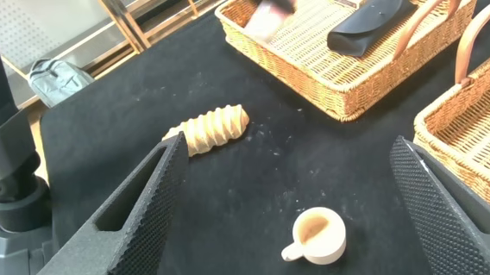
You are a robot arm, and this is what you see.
Query: From the ridged orange-and-white bread roll at x=219, y=126, which vertical direction in the image leads to the small cup at x=324, y=242? Say up or down.
Result: down
Query: i need to know: does the small cup at x=324, y=242 go farther from the camera or closer to the camera when it's moved to the ridged orange-and-white bread roll at x=219, y=126?
Result: farther
Query: Horizontal direction for moving the ridged orange-and-white bread roll at x=219, y=126 to the small cup at x=324, y=242? (left/right)
Result: right
Query: Is the small cup at x=324, y=242 too wide for the fingers, given they open to 0.03 m?
Result: yes
